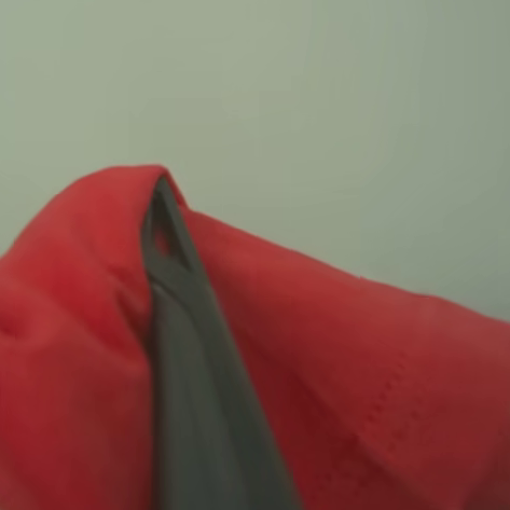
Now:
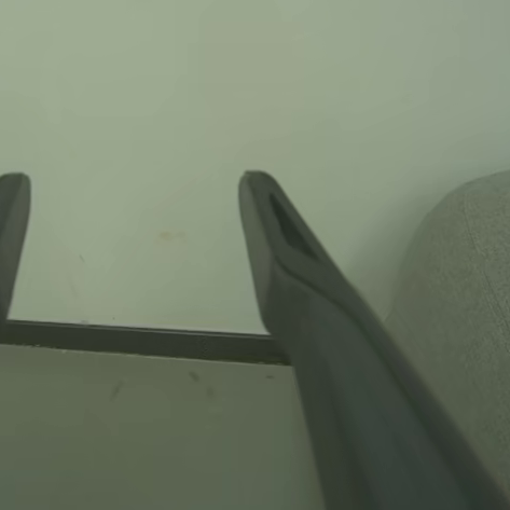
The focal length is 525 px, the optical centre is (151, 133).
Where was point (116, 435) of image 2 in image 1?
out of view
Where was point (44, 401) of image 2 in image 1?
out of view
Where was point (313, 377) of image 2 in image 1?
on the gripper
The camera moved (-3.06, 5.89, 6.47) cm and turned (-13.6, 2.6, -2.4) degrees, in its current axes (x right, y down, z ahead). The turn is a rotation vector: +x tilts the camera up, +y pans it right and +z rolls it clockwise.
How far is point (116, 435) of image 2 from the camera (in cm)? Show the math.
Same point in image 1: out of view, so can't triangulate
Estimated depth ≈ 62.5 cm
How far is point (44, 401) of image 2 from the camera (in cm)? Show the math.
Same point in image 1: out of view, so can't triangulate
Estimated depth ≈ 68.5 cm
